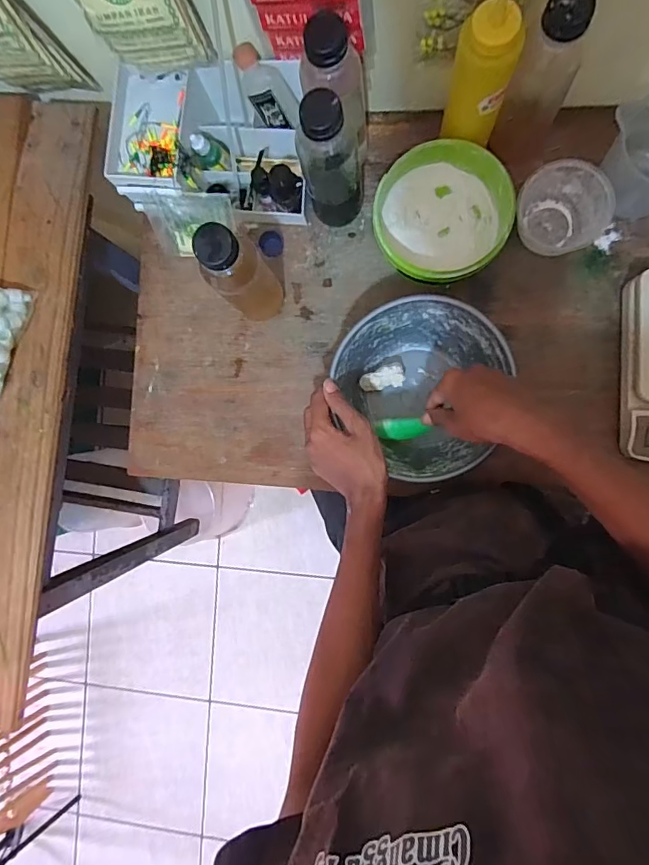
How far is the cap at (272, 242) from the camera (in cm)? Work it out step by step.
Opposite edges: (270, 230), (270, 258)
Real size ≈ 3.7 cm
Apparent size = 258 - 230 = 28 px
Focal length ≈ 480 px
Depth = focal length * real size / apparent size = 480 * 3.7 / 28 = 63.4 cm
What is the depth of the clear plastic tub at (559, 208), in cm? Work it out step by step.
Opposite edges: (516, 208), (615, 208)
Real size ≈ 11.5 cm
Apparent size = 615 - 516 = 99 px
Depth = focal length * real size / apparent size = 480 * 11.5 / 99 = 55.8 cm
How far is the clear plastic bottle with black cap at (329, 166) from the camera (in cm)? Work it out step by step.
Opposite edges: (311, 90), (347, 225)
Real size ≈ 15.4 cm
Apparent size = sqrt((347 - 311)^2 + (225 - 90)^2) = 140 px
Depth = focal length * real size / apparent size = 480 * 15.4 / 140 = 52.8 cm
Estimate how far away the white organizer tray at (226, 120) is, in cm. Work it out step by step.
Opposite edges: (107, 133), (294, 133)
Real size ≈ 23.0 cm
Apparent size = 294 - 107 = 187 px
Depth = focal length * real size / apparent size = 480 * 23.0 / 187 = 59.0 cm
